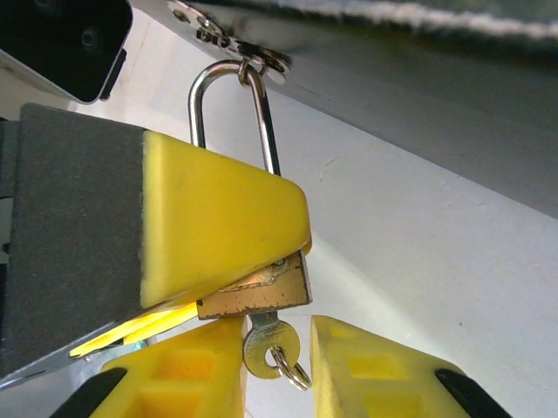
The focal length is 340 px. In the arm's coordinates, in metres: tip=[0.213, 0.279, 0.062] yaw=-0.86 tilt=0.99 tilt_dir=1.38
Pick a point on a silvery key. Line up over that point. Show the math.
Silvery key: pixel (268, 341)
Going straight down, the gripper lands at: (282, 331)
Offset right in the picture: about 0.003 m
Offset up in the picture: about -0.003 m
Picture right, in the arm's axes = (cos(yaw), sin(yaw)) = (cos(-0.86), sin(-0.86)) = (0.652, -0.758)
Picture up, in the arm's axes = (-sin(yaw), cos(yaw)) = (0.758, 0.652)
Move = offset right * picture right + offset up * picture up = 0.003 * (0.652, -0.758) + (-0.003) * (0.758, 0.652) = (0.000, -0.004) m
New position = tip + move = (0.213, 0.279) + (0.000, -0.004) = (0.213, 0.275) m
Distance to move = sqrt(0.000^2 + (-0.004)^2) = 0.004 m
Lined up already (within 0.02 m)? 0.004 < 0.02, so yes
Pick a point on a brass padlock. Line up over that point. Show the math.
Brass padlock: pixel (258, 293)
Going straight down, the gripper lands at: (282, 331)
Offset right in the picture: about 0.006 m (measured in the arm's xy plane; from this camera angle, the point appears left of the landing spot)
Offset up in the picture: about 0.010 m
Picture right, in the arm's axes = (cos(yaw), sin(yaw)) = (cos(-0.86), sin(-0.86)) = (0.652, -0.758)
Picture up, in the arm's axes = (-sin(yaw), cos(yaw)) = (0.758, 0.652)
Move = offset right * picture right + offset up * picture up = 0.006 * (0.652, -0.758) + 0.010 * (0.758, 0.652) = (0.011, 0.002) m
New position = tip + move = (0.213, 0.279) + (0.011, 0.002) = (0.224, 0.281) m
Distance to move = sqrt(0.011^2 + 0.002^2) = 0.011 m
Lined up already (within 0.02 m)? 0.011 < 0.02, so yes
